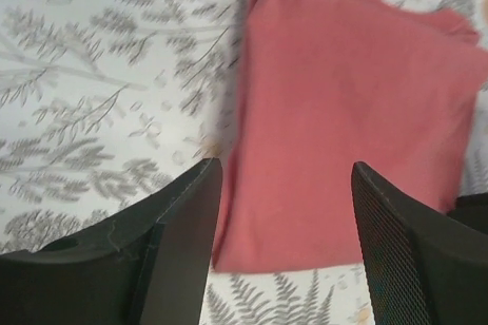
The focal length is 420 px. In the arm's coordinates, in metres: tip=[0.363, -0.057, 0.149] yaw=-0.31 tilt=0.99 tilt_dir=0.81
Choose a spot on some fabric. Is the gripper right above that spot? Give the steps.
Fabric: pixel (350, 78)
Spot straight below the gripper: (168, 144)
Offset right in the image ≈ 0.132 m
Offset up in the image ≈ 0.046 m
Image right, in the arm's axes = (cos(yaw), sin(yaw)) = (cos(-0.31), sin(-0.31)) = (0.952, -0.305)
Image up, in the arm's axes = (-sin(yaw), cos(yaw)) = (0.305, 0.952)
Move = offset right × image right + offset up × image up = 0.132 × (0.952, -0.305) + 0.046 × (0.305, 0.952) = (0.140, 0.004) m
New position = tip + move = (0.363, -0.057) + (0.140, 0.004) = (0.503, -0.053) m
Distance to move = √(0.140² + 0.004²) = 0.140 m
Lined up (within 0.02 m)? 0.140 ≥ 0.02, so no
